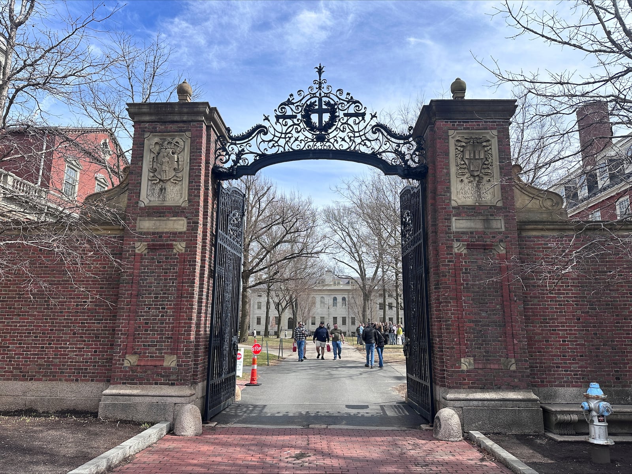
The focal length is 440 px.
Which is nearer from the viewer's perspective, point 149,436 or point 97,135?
point 149,436

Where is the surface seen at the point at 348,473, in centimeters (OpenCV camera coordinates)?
(39, 285, 532)

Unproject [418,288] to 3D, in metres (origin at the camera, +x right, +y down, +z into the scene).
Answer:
(2.04, 1.02, 8.79)

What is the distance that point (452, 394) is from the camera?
23.8ft

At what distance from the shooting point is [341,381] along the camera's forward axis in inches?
543

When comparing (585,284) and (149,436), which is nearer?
(149,436)

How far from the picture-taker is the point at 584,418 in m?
6.98

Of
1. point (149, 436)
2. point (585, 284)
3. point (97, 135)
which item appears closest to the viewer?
point (149, 436)

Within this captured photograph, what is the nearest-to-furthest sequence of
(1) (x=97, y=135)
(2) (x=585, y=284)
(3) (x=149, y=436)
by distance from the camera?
(3) (x=149, y=436) < (2) (x=585, y=284) < (1) (x=97, y=135)

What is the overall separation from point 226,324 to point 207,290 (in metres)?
1.05

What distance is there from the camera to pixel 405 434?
287 inches

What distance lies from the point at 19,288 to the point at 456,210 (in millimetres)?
8142

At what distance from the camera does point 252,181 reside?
25.2m

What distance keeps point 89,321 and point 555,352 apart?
27.1 ft

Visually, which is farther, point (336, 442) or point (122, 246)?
point (122, 246)

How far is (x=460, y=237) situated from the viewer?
25.8 ft

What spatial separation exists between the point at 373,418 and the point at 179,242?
16.3ft

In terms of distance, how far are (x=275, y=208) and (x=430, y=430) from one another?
1963cm

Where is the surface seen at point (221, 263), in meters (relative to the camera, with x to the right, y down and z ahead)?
(-1.90, 0.52, 8.88)

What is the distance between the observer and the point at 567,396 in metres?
7.55

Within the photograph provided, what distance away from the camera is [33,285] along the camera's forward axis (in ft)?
26.7

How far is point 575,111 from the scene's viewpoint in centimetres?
648

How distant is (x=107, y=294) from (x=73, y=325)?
0.80 meters
